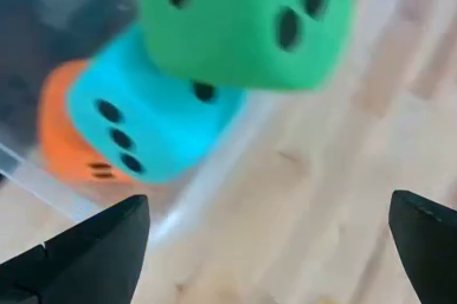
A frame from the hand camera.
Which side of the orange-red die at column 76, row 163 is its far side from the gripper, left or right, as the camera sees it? Left.
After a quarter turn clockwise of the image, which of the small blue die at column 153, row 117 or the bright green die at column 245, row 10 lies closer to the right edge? The bright green die.
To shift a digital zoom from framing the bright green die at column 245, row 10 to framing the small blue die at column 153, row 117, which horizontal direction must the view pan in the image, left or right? Left.
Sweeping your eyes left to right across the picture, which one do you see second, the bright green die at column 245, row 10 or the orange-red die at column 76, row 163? The bright green die.
